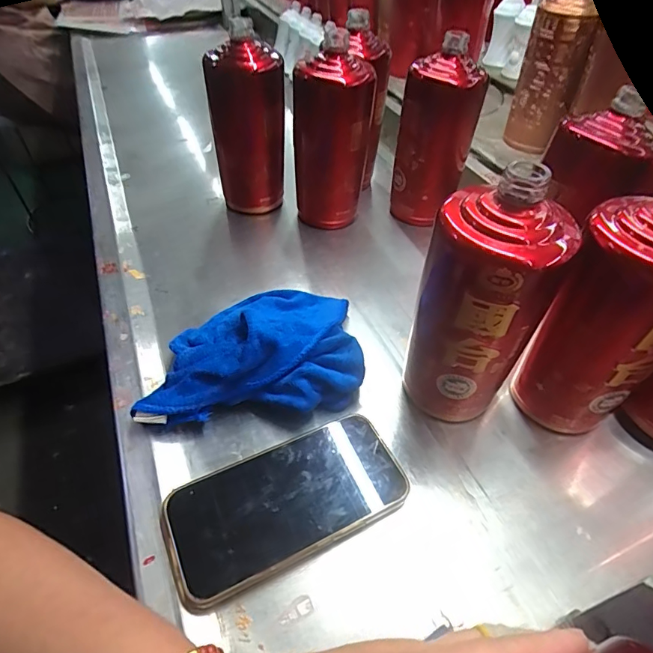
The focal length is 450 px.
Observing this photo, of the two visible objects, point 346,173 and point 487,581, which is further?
point 346,173

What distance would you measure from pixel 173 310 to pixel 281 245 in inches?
5.99

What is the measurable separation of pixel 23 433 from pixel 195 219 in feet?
2.363

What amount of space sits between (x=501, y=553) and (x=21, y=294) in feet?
4.809

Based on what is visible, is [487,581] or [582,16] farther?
[582,16]

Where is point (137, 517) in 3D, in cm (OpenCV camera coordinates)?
(-12.7, 12.8, 30.2)

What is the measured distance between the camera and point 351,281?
484 mm

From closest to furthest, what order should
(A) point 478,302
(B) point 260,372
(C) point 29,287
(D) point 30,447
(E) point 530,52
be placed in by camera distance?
(A) point 478,302
(B) point 260,372
(E) point 530,52
(D) point 30,447
(C) point 29,287

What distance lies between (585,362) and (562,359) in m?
0.016

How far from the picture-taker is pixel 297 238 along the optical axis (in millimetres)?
525

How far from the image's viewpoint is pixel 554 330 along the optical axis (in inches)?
12.52

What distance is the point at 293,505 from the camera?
30.3 cm

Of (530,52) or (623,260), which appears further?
(530,52)

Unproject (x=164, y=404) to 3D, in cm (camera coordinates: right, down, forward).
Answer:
(-12.3, 5.9, 34.1)

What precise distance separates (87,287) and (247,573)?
1.313 meters

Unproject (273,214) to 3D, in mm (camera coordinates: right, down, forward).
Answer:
(-66, -140, 563)

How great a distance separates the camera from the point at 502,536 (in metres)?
0.305

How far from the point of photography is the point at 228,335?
392mm

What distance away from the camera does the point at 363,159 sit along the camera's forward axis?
50.0 cm

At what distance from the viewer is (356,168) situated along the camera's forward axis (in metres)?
0.491

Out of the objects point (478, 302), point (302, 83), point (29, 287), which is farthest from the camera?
point (29, 287)

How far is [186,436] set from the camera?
1.152 feet

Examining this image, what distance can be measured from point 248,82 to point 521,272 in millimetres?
344
